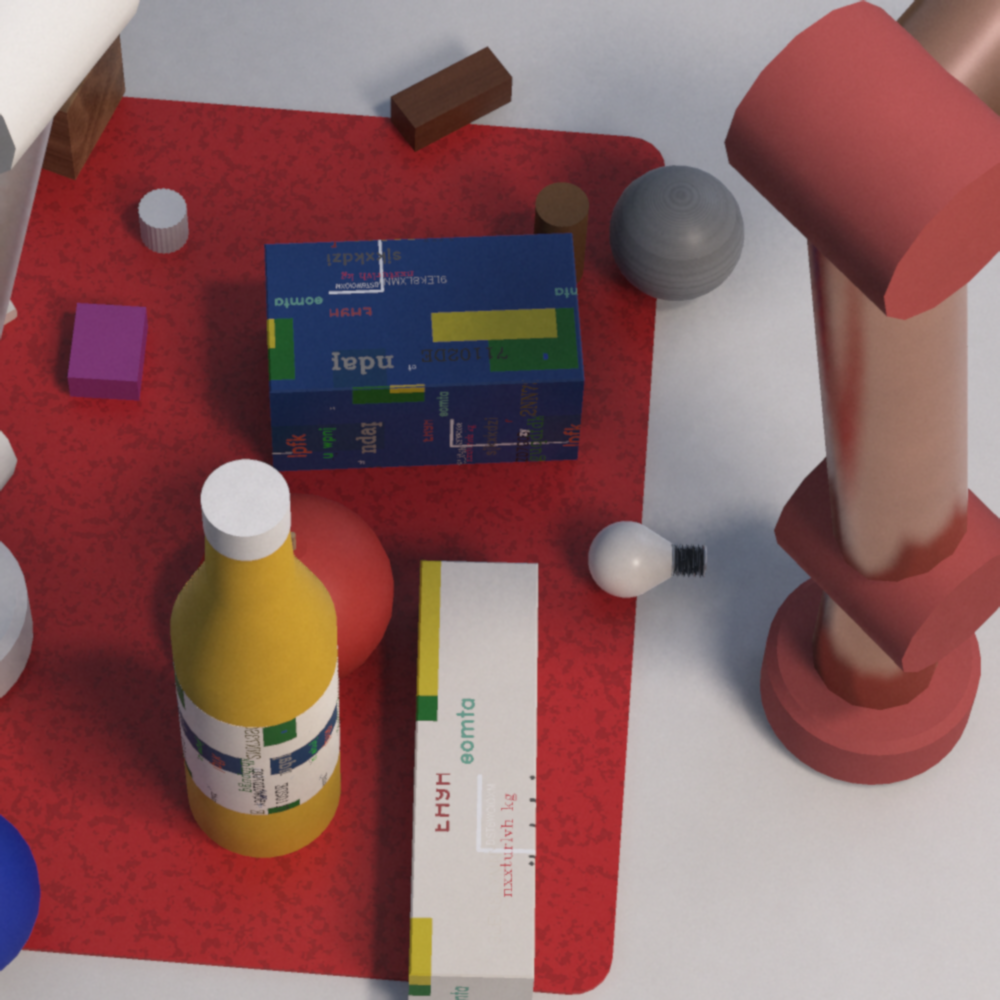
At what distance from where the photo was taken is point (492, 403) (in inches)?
59.32

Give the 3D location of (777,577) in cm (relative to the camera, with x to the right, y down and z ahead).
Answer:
(11.3, 3.2, 153.0)

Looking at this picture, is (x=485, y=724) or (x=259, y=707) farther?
(x=485, y=724)

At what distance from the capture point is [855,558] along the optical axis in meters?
1.362

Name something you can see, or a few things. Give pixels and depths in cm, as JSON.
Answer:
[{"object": "block", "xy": [451, 99], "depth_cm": 161.7}, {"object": "bottle", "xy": [256, 673], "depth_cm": 133.1}]

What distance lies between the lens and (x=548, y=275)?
151.9cm

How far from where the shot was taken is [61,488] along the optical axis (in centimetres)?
153.8

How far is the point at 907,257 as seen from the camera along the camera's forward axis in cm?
108.2

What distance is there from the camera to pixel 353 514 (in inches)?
57.91

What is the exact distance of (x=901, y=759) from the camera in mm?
1463

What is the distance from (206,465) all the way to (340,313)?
3.59 inches

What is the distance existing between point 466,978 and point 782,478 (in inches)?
10.80

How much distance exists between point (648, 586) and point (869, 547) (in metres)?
0.180

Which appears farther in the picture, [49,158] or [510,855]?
[49,158]

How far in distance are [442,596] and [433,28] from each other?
308 mm

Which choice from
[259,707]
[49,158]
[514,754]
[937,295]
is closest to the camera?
[937,295]

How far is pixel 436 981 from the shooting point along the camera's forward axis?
140.2 cm

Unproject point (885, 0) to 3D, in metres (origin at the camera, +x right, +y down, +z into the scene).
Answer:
(0.172, -0.223, 1.675)
